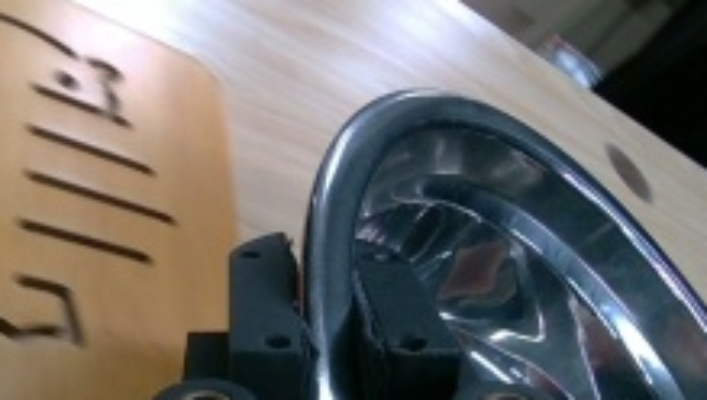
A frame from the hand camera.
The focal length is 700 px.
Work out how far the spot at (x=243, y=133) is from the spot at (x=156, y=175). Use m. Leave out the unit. 0.051
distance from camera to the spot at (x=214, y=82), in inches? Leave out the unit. 9.5
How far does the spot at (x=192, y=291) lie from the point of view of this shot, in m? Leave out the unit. 0.179
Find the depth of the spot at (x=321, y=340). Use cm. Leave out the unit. 8.6
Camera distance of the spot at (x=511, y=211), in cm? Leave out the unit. 19.2
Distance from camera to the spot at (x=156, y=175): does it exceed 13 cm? Yes.
